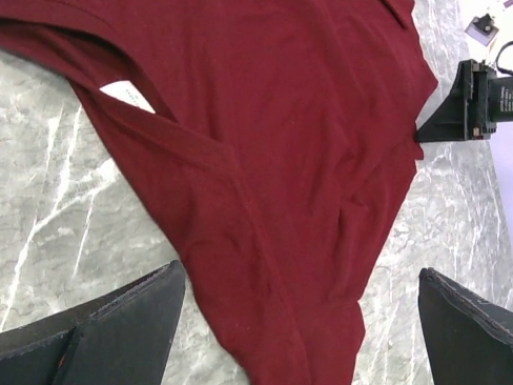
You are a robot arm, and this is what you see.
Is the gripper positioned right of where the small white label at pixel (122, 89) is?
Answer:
Yep
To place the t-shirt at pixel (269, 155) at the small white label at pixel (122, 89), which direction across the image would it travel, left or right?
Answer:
Left
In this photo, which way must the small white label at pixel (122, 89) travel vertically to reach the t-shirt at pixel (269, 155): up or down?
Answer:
Down
